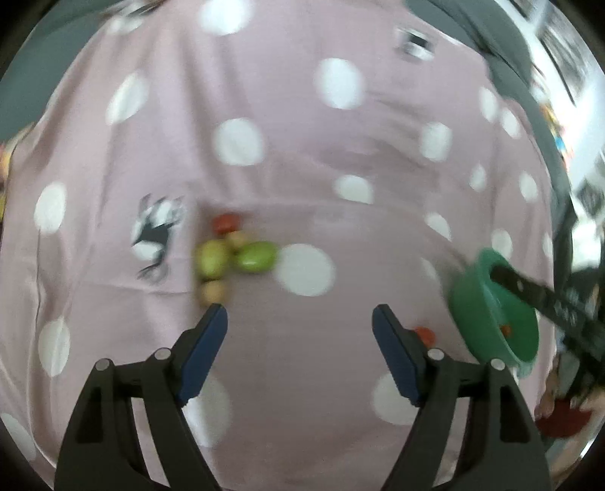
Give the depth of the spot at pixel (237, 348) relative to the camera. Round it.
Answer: 7 in
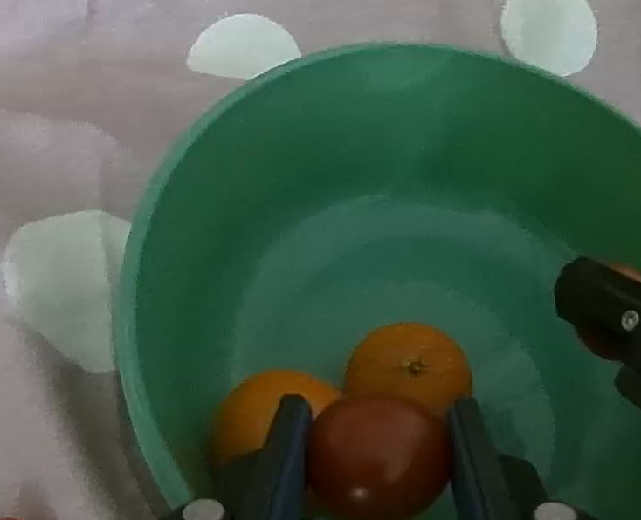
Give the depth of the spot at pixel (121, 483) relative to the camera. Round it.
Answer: 5 in
